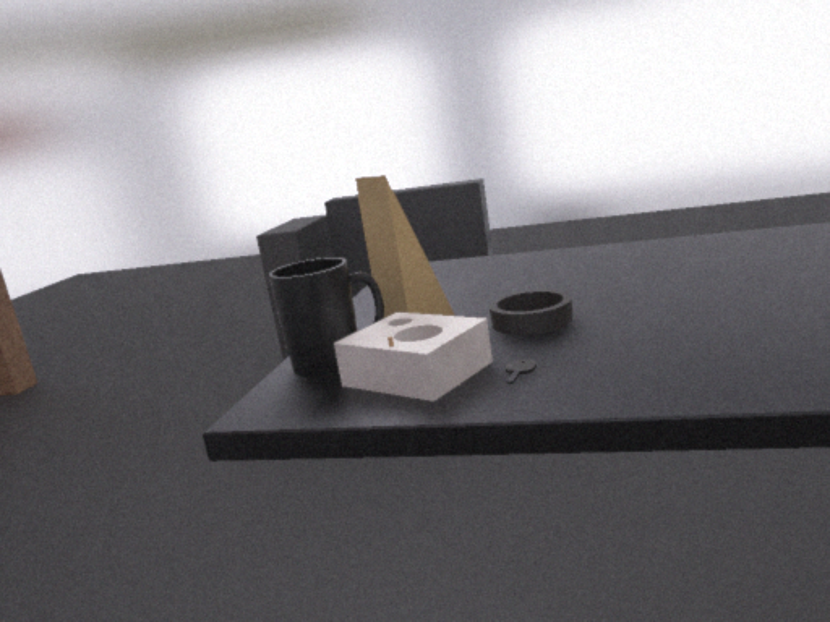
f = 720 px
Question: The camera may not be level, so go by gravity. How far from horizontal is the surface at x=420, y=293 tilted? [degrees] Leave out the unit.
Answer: 90

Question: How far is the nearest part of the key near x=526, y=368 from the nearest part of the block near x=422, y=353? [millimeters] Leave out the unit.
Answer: 23

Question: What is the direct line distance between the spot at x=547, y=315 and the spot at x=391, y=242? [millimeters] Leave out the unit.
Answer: 190

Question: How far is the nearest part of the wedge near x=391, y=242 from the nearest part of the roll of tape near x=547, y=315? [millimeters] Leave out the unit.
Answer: 63

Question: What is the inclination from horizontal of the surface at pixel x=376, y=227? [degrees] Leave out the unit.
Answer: 90

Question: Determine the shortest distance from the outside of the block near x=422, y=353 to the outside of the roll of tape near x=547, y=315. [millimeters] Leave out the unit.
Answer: 76

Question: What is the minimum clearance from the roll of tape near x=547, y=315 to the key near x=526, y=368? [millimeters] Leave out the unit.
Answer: 83

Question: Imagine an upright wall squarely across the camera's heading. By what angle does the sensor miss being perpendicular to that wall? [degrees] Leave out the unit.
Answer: 74

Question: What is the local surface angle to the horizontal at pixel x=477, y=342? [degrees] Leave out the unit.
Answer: 90

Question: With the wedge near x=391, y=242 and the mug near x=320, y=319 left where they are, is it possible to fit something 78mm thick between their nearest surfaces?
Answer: nope

